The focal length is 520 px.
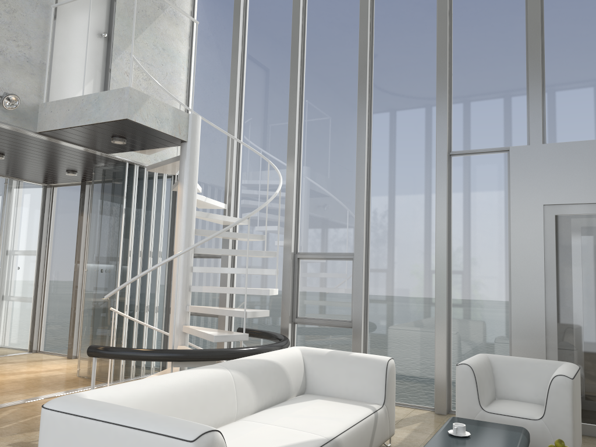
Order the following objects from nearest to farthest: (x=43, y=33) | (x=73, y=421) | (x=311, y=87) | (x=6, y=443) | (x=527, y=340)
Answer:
(x=73, y=421) < (x=6, y=443) < (x=527, y=340) < (x=43, y=33) < (x=311, y=87)

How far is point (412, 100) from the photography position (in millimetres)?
5823

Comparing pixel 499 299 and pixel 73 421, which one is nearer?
pixel 73 421

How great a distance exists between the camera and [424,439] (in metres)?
4.34

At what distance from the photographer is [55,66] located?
5527mm

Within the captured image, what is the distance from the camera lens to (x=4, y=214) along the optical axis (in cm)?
776

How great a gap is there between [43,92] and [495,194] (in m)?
4.77

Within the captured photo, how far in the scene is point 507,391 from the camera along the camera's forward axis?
427cm

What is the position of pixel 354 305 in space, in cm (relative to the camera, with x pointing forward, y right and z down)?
(575, 63, 91)

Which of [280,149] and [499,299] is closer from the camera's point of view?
[499,299]

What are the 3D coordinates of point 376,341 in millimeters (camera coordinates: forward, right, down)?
(5709, 872, 1310)

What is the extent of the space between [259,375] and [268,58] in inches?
177

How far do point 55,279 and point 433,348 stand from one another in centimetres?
602

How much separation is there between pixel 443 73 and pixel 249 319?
12.1 feet

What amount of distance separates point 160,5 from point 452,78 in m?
3.98

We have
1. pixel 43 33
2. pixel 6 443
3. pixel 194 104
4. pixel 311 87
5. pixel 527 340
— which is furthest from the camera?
pixel 194 104

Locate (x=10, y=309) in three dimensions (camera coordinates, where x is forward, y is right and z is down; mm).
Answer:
(7842, -4364, 1313)

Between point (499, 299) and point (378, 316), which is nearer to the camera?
point (499, 299)

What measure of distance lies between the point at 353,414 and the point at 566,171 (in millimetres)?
3123

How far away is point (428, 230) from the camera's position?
558cm

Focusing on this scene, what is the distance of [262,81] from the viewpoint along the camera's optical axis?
6807mm

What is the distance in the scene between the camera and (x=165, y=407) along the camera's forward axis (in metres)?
2.82

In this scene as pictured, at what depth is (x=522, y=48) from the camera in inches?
210
